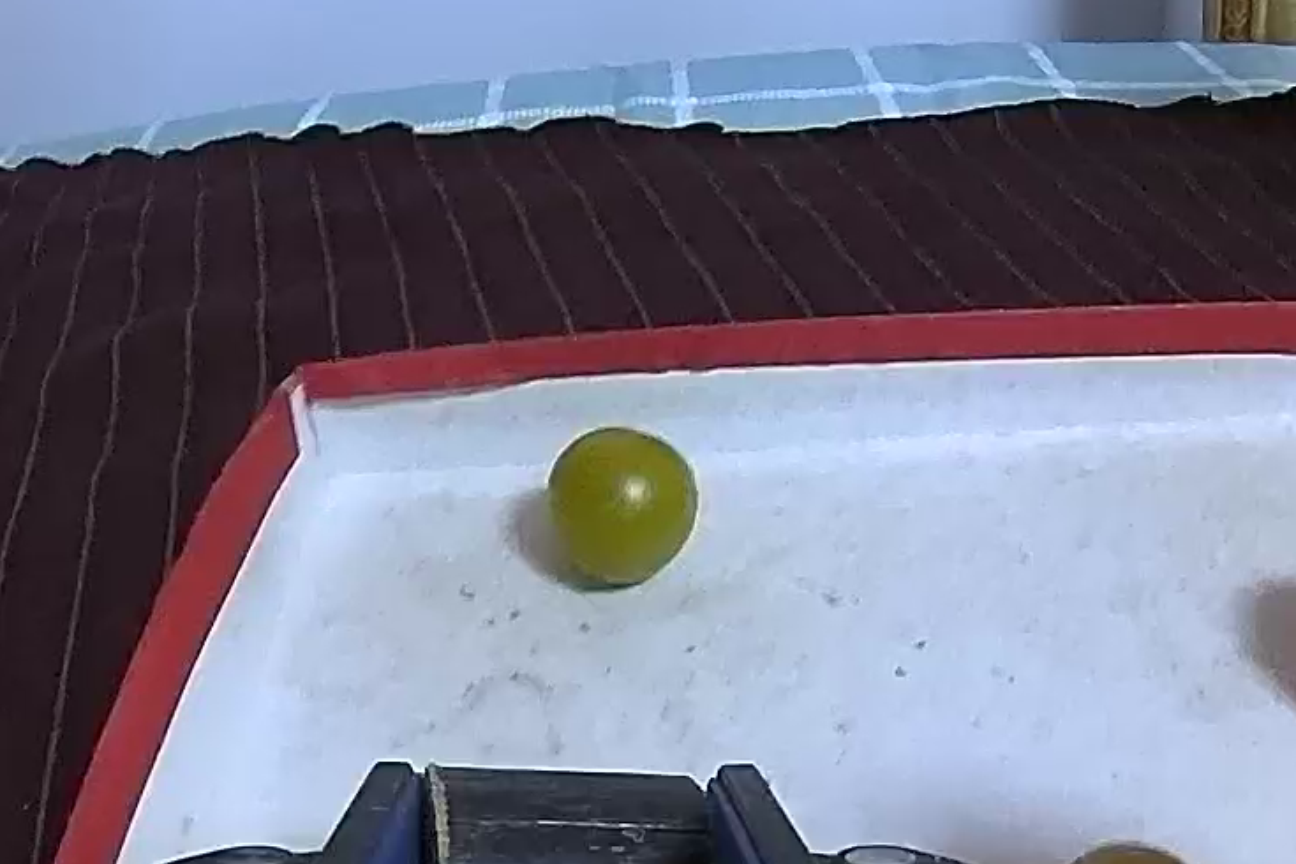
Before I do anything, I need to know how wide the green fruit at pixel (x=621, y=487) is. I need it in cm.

approx. 3.2 centimeters

